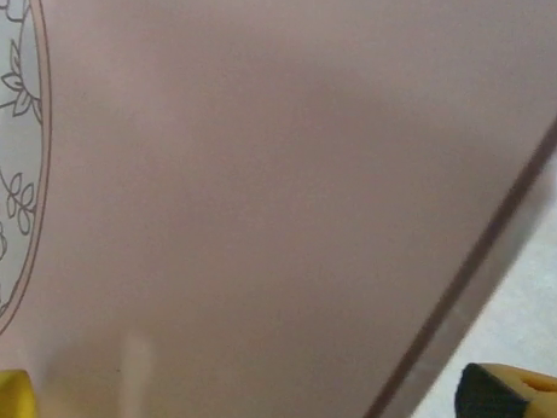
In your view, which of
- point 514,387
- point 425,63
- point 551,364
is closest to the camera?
point 425,63

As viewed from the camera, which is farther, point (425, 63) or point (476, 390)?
point (476, 390)

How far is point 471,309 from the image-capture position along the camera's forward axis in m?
0.056

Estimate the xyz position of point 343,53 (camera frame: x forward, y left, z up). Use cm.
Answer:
(5.9, -0.8, 1.9)

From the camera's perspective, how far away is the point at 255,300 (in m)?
0.067

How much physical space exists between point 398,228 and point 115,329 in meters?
0.051

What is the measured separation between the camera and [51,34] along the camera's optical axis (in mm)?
80

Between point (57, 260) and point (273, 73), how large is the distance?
2.10 inches

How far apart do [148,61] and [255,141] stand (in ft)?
0.074

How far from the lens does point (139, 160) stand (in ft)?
0.242

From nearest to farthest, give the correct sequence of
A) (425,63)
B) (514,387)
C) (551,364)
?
(425,63)
(514,387)
(551,364)

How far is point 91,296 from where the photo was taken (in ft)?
0.267

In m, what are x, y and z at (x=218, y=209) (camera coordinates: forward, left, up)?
(0.068, 0.009, 0.000)

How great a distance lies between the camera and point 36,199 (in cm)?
8.6

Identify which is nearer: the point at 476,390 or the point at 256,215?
the point at 256,215

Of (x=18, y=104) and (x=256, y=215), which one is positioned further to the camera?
(x=18, y=104)

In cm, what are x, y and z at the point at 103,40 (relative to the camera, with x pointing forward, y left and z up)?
(7.5, 2.8, 2.7)

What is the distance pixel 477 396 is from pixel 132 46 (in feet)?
0.275

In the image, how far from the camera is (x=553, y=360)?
4.93 inches

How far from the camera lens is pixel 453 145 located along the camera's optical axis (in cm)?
5.5

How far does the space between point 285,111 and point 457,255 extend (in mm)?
27

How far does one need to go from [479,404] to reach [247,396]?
44mm

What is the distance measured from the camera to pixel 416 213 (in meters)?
0.057
